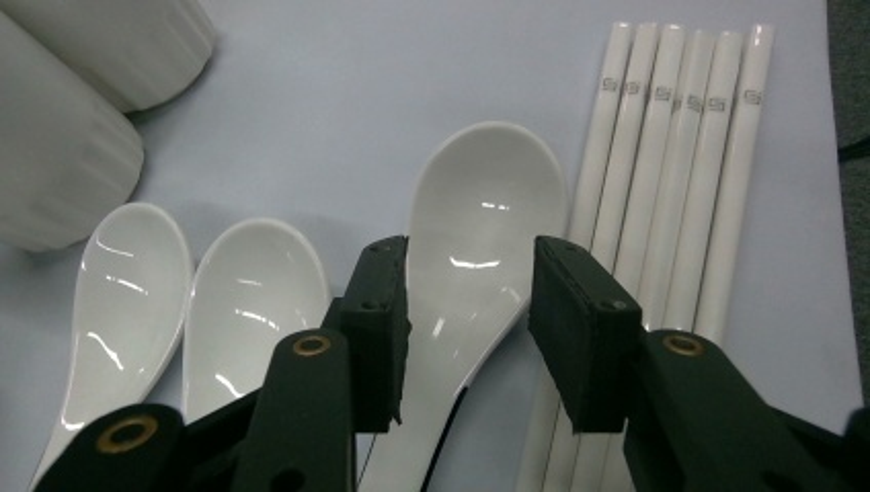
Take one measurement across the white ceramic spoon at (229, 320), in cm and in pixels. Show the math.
True size ≈ 5.0 cm
Opposite edges: (182, 370), (306, 242)
Size in the image = √((306 - 182)² + (370 - 242)²) = 178 px
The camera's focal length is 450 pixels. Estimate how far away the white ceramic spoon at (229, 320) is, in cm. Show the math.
Distance from the camera = focal length · true size / size in the image = 450 · 5.0 / 178 = 12.6 cm
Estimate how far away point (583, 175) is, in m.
0.134
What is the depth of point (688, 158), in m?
0.128
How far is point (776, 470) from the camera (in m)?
0.045
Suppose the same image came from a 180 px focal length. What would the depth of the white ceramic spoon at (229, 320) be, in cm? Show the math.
Distance from the camera = focal length · true size / size in the image = 180 · 5.0 / 178 = 5.1 cm
